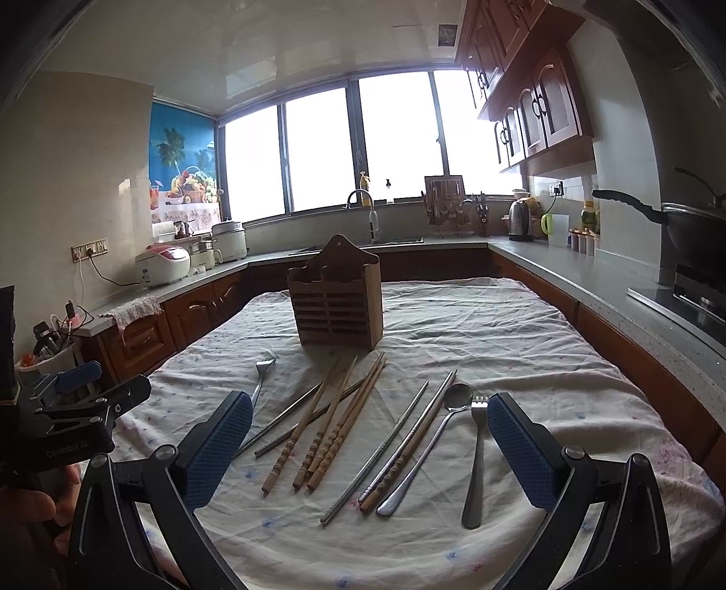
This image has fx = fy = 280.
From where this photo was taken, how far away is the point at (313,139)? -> 1.87 m
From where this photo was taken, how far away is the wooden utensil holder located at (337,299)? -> 0.42 m
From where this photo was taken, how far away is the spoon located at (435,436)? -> 0.24 m
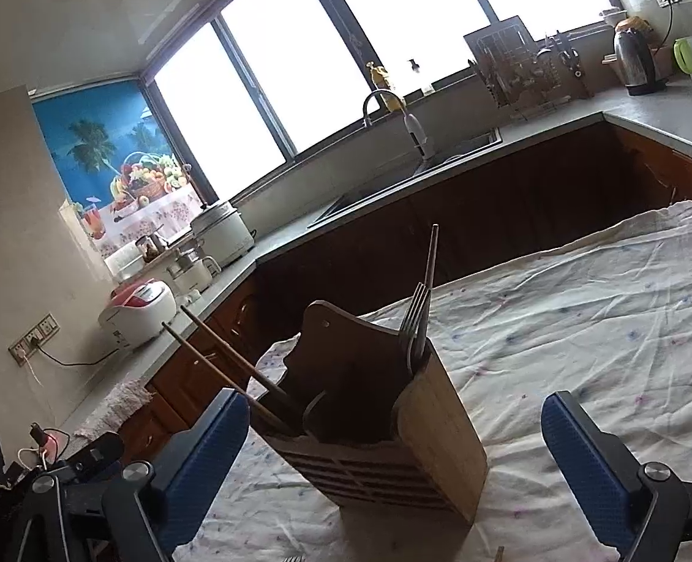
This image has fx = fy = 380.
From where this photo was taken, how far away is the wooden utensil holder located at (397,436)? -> 0.18 m
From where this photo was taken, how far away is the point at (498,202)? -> 1.06 m
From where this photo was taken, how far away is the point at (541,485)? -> 0.22 m
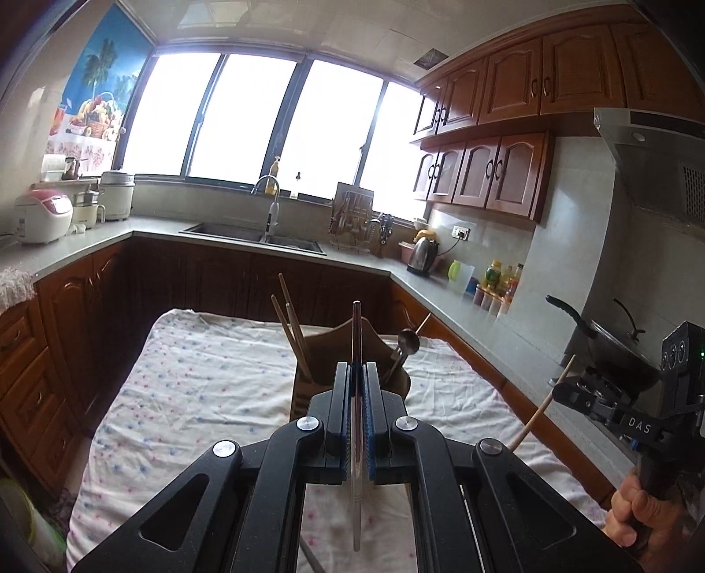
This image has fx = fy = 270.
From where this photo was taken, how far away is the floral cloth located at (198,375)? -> 0.44 m
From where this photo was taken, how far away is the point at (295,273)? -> 1.38 m
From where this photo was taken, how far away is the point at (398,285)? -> 1.47 m
